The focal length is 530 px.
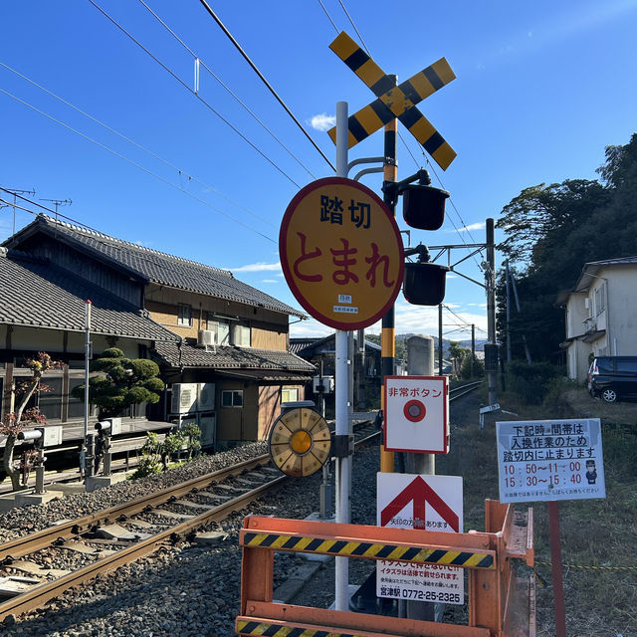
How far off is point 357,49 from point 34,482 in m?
11.0

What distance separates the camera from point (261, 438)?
758 inches

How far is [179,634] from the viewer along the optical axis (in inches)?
183

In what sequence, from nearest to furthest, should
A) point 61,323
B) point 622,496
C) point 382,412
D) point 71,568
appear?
point 382,412, point 71,568, point 622,496, point 61,323

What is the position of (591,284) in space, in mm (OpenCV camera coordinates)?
(14335, -1802, 27875)

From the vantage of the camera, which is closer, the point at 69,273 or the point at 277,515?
the point at 277,515

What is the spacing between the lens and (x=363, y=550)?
304 cm

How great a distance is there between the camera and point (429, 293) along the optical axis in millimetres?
4344

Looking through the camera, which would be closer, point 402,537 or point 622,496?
point 402,537

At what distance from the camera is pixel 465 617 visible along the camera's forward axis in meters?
4.79

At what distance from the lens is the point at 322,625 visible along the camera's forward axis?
3141 millimetres

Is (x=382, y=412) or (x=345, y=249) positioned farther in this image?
(x=382, y=412)

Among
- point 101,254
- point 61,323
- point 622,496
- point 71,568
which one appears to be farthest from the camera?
point 101,254

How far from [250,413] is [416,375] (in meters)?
15.9

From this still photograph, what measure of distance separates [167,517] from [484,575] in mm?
7096

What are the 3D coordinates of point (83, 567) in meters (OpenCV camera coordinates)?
(-2.72, 2.88, 6.14)

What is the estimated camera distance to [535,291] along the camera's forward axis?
143 feet

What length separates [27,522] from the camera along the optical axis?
324 inches

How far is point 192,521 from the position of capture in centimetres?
817

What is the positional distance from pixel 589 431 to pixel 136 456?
43.7 ft

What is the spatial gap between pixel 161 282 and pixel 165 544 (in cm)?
1134

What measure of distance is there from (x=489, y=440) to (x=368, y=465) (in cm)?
420

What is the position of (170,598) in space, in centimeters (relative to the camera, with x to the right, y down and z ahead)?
(-147, 279, 529)
